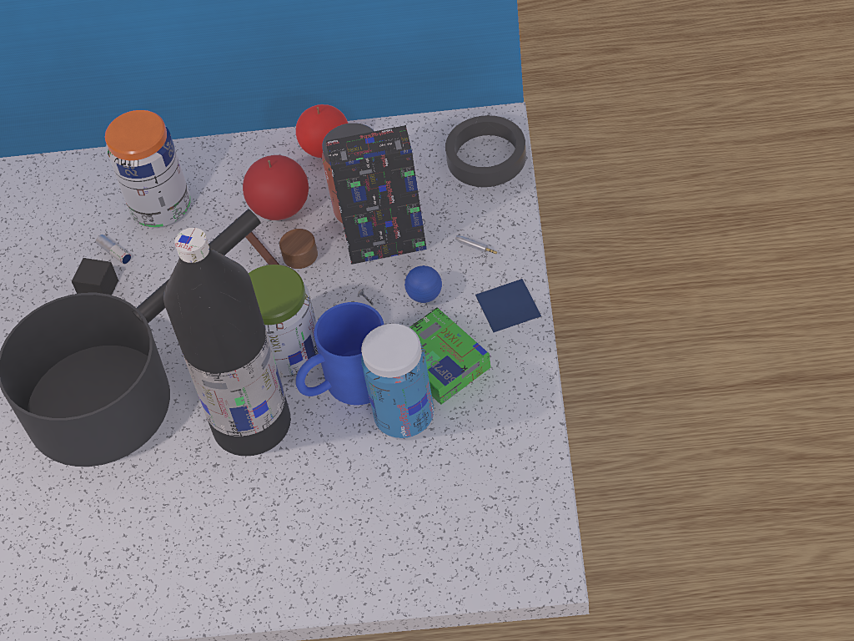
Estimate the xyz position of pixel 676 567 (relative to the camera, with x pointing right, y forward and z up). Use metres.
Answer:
(0.391, 2.448, -0.387)

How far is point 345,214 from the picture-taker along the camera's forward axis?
1776mm

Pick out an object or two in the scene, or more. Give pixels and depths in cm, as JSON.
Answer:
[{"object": "tile", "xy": [508, 305], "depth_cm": 178.3}]

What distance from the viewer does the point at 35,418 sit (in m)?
1.640

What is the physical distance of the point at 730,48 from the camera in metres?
3.134

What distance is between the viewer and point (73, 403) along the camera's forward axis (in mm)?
1757

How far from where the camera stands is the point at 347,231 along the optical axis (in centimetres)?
179.9

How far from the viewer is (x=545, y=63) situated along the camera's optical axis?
3160 millimetres

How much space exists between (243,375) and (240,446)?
125mm

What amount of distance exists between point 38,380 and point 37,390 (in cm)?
1.3

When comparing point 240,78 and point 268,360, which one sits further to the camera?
point 240,78

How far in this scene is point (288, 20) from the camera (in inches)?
87.86

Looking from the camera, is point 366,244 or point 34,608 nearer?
point 34,608

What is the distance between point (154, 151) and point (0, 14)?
0.527 meters

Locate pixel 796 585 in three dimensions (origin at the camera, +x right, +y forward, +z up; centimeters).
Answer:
(57.0, 241.0, -40.8)

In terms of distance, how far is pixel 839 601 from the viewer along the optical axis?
7.832 ft

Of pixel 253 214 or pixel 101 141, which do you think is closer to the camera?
pixel 253 214

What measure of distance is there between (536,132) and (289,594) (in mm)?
1632
